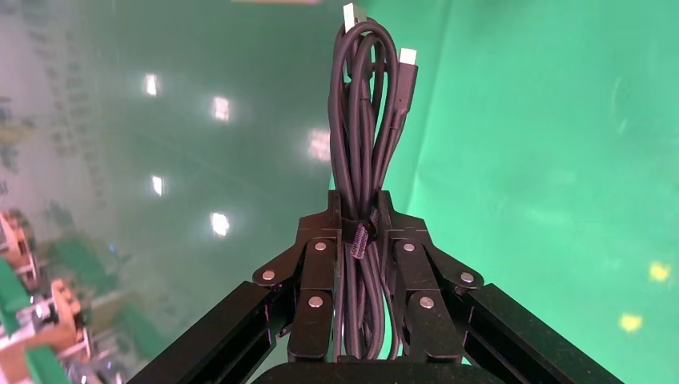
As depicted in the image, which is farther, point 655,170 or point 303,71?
point 303,71

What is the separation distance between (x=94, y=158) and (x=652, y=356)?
3.505 ft

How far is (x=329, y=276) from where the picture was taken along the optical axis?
0.348 feet

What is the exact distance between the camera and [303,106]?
442 mm

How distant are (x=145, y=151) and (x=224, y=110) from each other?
0.929 ft

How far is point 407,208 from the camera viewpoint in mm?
403

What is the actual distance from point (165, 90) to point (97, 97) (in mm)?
275

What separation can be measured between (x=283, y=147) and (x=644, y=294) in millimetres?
416

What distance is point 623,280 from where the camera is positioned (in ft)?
1.001

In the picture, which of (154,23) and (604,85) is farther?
(154,23)

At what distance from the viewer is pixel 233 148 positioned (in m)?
0.543

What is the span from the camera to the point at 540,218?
32.8 centimetres

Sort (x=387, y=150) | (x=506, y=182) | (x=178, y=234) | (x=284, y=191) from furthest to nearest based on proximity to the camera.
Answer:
(x=178, y=234) → (x=284, y=191) → (x=506, y=182) → (x=387, y=150)

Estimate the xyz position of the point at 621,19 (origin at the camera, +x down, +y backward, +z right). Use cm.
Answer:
(-13.2, -25.7, 20.9)

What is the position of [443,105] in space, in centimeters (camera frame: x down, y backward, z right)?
(-9.1, -34.7, 10.4)

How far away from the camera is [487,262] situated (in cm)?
36.9

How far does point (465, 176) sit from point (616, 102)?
134mm

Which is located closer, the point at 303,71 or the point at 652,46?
the point at 652,46

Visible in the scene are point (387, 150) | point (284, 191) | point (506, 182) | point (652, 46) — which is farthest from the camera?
point (284, 191)

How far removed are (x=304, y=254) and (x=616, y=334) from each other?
35.1cm

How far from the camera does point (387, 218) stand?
0.139 metres

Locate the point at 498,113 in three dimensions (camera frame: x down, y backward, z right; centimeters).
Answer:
(-7.7, -32.2, 14.7)

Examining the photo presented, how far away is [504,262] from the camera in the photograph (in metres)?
0.358
